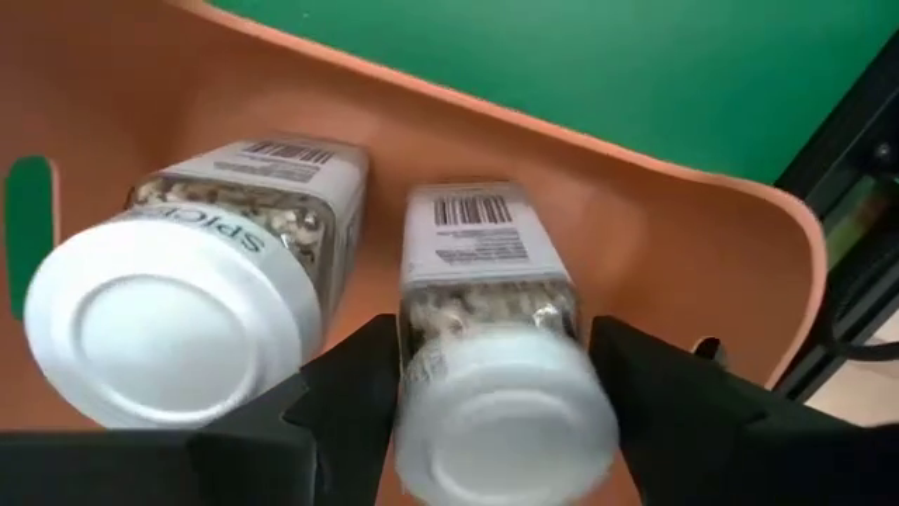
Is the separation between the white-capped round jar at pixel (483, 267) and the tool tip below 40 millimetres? Yep
